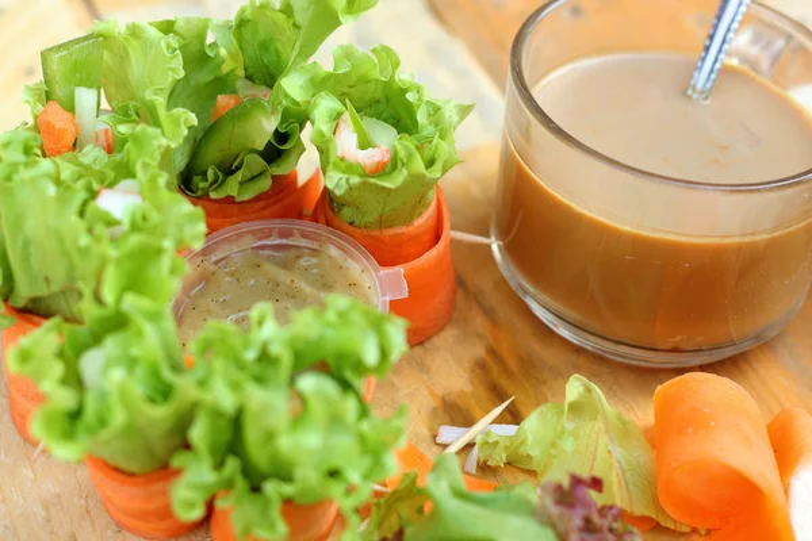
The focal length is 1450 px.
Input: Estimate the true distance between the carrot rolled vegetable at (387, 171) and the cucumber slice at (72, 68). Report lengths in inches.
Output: 3.3 inches
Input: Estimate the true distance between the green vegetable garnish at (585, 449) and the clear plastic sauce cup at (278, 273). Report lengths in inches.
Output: 3.6 inches
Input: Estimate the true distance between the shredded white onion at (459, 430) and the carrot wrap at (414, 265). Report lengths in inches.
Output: 1.8 inches
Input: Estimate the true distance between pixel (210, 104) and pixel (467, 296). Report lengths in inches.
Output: 3.7 inches
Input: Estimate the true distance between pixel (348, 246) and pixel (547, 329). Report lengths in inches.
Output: 2.8 inches
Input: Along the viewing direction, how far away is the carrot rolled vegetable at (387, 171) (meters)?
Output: 0.362 meters
